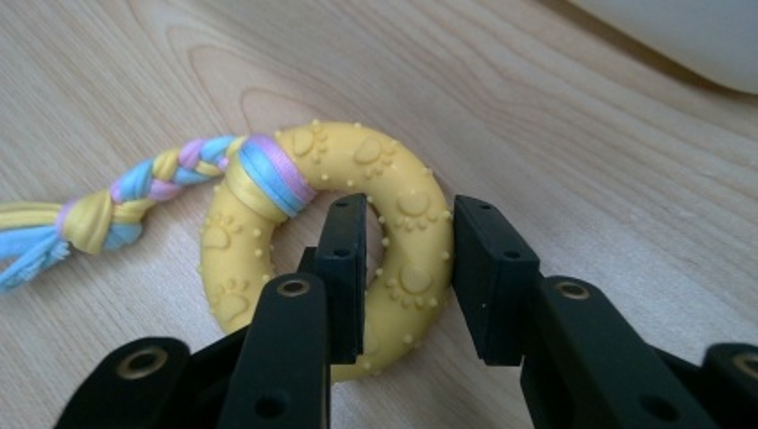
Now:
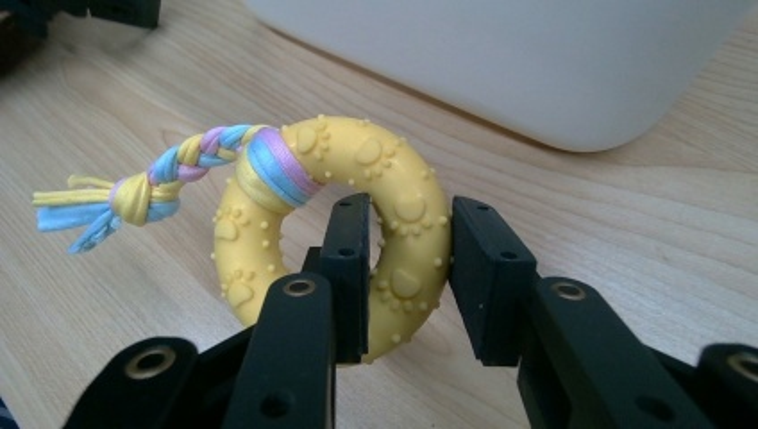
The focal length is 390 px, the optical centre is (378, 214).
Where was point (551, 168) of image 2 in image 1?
[694, 114]
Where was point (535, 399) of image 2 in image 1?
on the gripper
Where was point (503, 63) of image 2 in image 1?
out of view
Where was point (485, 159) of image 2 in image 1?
[599, 89]
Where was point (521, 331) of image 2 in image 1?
on the gripper
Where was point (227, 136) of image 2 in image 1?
moved
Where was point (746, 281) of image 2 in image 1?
out of view
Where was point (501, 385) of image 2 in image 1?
hidden
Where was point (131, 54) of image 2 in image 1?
out of view
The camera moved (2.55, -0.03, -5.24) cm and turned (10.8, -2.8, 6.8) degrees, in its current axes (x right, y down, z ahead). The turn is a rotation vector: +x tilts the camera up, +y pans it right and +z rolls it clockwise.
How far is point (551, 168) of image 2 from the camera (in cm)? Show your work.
Match in image 1: (694, 114)
Lens distortion: small
Corrected for the turn = (694, 114) rotated by (-10.8, 2.8, -6.8) degrees = (703, 150)
Shift in x = 703 - 551 = 152 px
Pixels from centre = 703 - 378 = 325 px
Depth = (focal length · move right - pixels from centre · move ahead) / shift = (390 · 2.55 - 325 · (-5.24)) / 152 = (994.5 - (-1703)) / 152 = 2697.5 / 152 = 17.7 cm
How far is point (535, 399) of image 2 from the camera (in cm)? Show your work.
Match in image 1: it moves with the camera, so can't triangulate
Depth ≈ 7.0 cm
